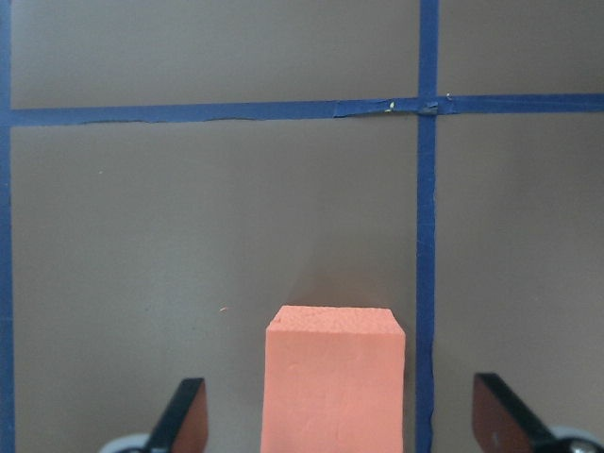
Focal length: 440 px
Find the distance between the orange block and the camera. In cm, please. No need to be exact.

18

